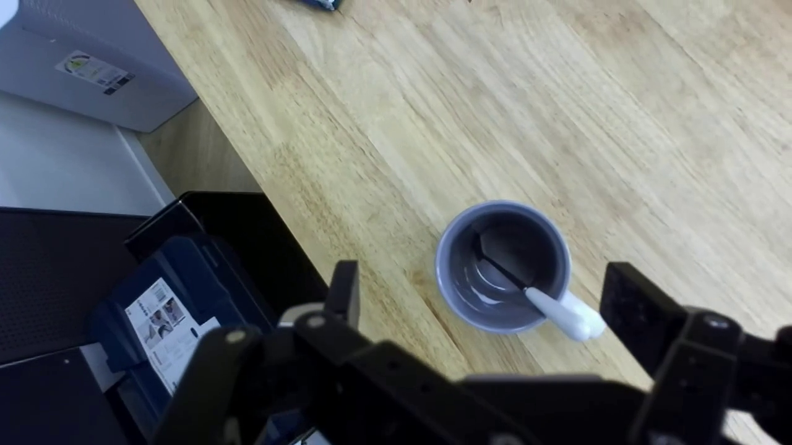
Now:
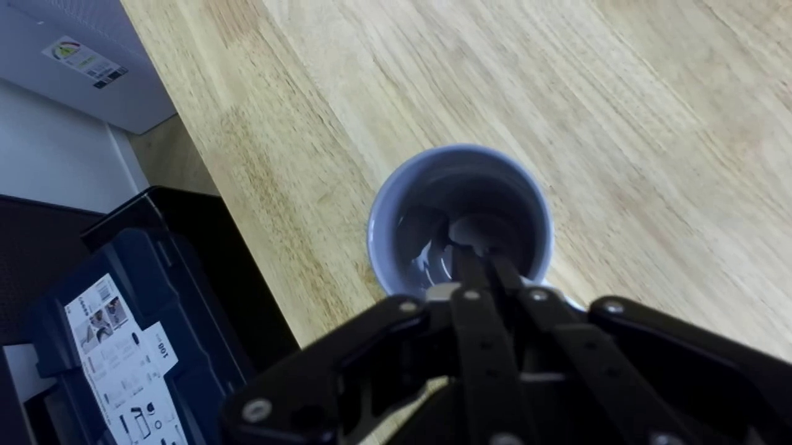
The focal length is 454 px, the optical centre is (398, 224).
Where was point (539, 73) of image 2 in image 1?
[545, 106]
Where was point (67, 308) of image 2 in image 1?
[127, 310]
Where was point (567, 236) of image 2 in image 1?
[573, 239]
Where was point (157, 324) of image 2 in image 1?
[212, 318]
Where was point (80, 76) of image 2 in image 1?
[91, 85]
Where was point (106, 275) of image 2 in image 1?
[160, 280]
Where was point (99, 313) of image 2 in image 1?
[157, 312]
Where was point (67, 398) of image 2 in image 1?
[138, 388]
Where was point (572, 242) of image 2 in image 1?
[578, 244]
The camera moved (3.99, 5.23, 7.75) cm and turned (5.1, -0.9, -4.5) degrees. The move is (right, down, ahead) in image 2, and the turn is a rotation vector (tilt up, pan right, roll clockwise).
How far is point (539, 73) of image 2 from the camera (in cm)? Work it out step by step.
Same point in image 1: (545, 106)
Lens distortion: small
With the camera's turn undone = (545, 106) rotated by (-5.1, 0.9, 4.5) degrees = (557, 160)
Disparity in y = 160 - 73 = 87 px
Pixels from centre = 160 - 224 = -64 px
Depth = (focal length * move down - pixels from centre * move ahead) / disparity = (454 * 5.23 - (-64) * 7.75) / 87 = (2374.42 - (-496)) / 87 = 2870.42 / 87 = 33.0 cm
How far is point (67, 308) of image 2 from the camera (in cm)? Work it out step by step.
Same point in image 1: (127, 310)
Lens distortion: small
With the camera's turn undone = (127, 310) rotated by (-5.1, 0.9, 4.5) degrees = (124, 330)
Disparity in x = 124 - 67 = 57 px
Pixels from centre = 124 - 398 = -274 px
Depth = (focal length * move right - pixels from centre * move ahead) / disparity = (454 * 3.99 - (-274) * 7.75) / 57 = (1811.46 - (-2123.5)) / 57 = 3934.96 / 57 = 69.0 cm
